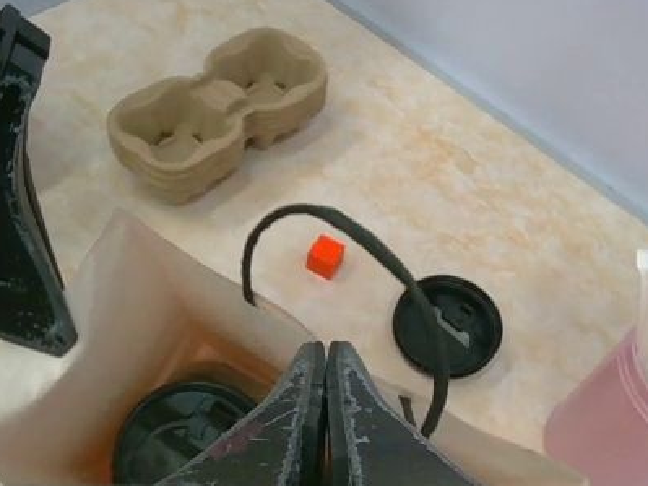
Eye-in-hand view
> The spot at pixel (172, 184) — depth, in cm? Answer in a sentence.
Seen from the camera, the spot at pixel (172, 184) lies at a depth of 60.8 cm.
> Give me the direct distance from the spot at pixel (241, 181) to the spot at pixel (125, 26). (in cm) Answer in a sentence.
The vector from the spot at pixel (241, 181) to the spot at pixel (125, 26) has a length of 25.8 cm.
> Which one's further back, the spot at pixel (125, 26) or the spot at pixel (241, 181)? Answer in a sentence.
Seen from the camera, of the spot at pixel (125, 26) and the spot at pixel (241, 181) the further one is the spot at pixel (125, 26).
